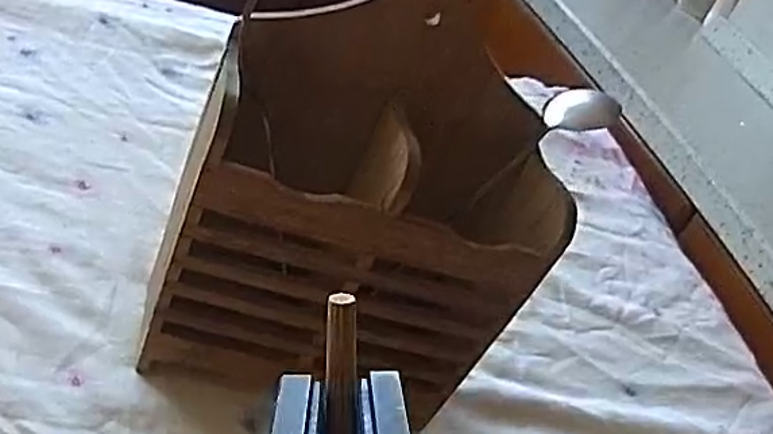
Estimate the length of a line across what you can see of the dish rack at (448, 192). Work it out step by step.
Physical span ≈ 15.1 cm
Edge pixels: (189, 153), (573, 229)
Apparent span = √((573 − 189)² + (229 − 153)²) = 391 px
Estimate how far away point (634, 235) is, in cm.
62.2
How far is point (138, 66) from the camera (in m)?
0.52
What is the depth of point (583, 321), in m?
0.51
